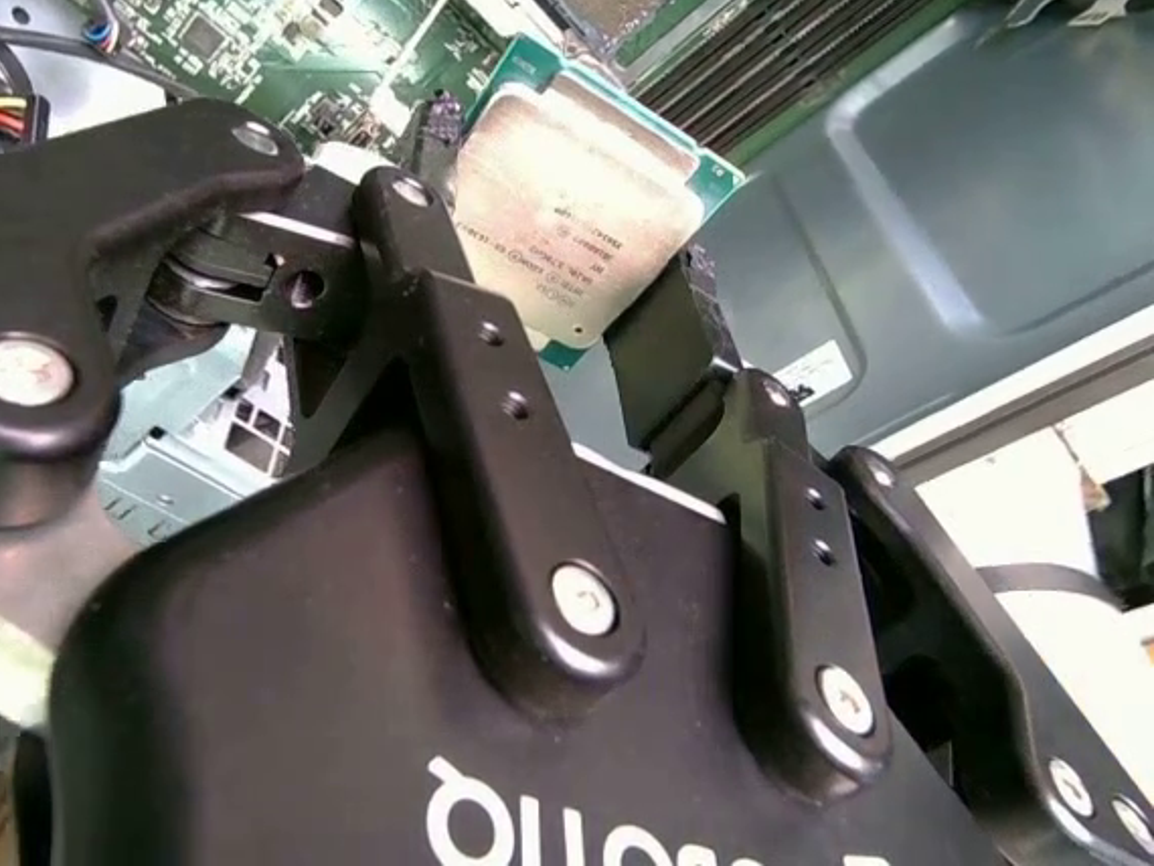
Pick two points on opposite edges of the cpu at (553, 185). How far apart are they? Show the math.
Real size ~ 4.5 cm
Endpoints: (476, 116), (656, 276)
Size in pixels = sqrt((656 - 476)**2 + (276 - 116)**2) = 241 px
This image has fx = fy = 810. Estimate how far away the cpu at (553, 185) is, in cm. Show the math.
Depth = focal length * real size / size in pixels = 810 * 4.5 / 241 = 15.1 cm
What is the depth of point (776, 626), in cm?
7.9
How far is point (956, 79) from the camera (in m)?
0.246
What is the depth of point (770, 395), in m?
0.126
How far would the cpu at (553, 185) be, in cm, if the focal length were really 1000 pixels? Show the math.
Depth = focal length * real size / size in pixels = 1000 * 4.5 / 241 = 18.7 cm
